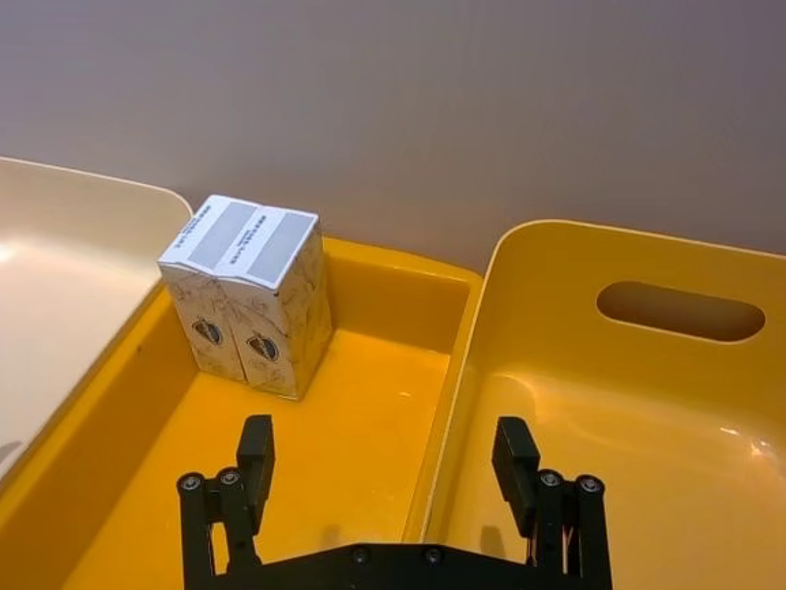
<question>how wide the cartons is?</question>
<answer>4.0 inches</answer>
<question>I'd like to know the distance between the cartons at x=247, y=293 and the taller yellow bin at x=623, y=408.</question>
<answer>9.2 inches</answer>
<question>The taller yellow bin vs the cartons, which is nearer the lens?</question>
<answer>the cartons</answer>
